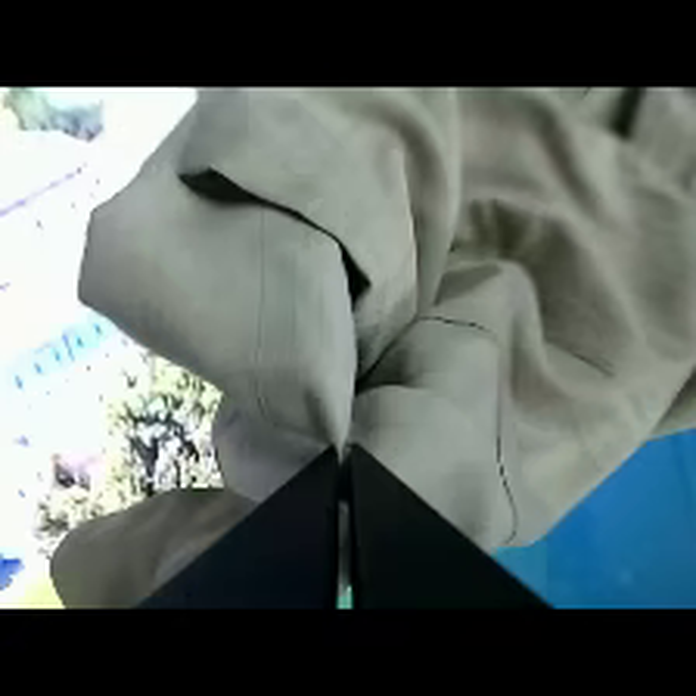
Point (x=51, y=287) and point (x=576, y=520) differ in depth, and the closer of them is point (x=51, y=287).
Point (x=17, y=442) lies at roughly 12.8 in from the camera.
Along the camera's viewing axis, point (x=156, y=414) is 13.6 in out.
